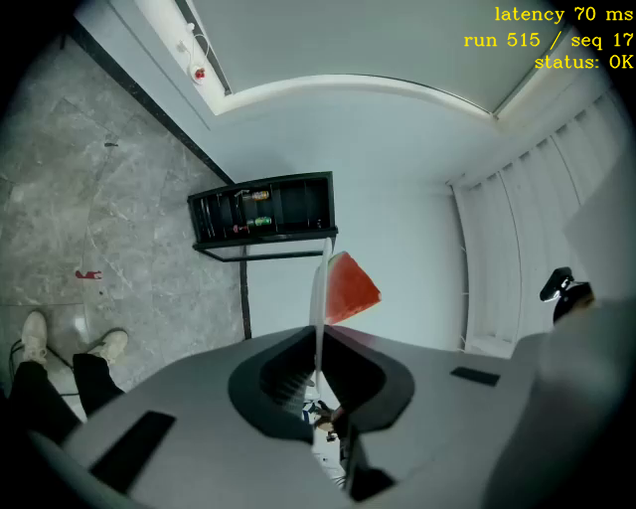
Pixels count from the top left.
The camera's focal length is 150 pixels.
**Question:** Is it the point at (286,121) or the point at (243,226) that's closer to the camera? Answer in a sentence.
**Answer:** In the comparison between the point at (286,121) and the point at (243,226), the closer to the camera is the point at (286,121).

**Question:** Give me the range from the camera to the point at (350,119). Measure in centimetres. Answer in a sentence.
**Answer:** The point at (350,119) lies at roughly 75.0 cm from the camera.

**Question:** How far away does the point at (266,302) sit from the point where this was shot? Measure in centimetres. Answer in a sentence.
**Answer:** The camera is separated from the point at (266,302) by 134.4 cm.

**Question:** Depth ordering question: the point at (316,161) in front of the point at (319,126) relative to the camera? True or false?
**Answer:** False

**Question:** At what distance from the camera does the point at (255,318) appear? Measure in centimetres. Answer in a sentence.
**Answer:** Measured from the camera, the point at (255,318) is 134.1 cm away.

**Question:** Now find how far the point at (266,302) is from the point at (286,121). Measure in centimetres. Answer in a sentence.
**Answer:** Measured point to point, the point at (286,121) and the point at (266,302) are 146.4 cm apart.

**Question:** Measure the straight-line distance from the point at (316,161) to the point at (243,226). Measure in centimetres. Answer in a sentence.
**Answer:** The real-world distance between the point at (316,161) and the point at (243,226) is approximately 78.8 cm.

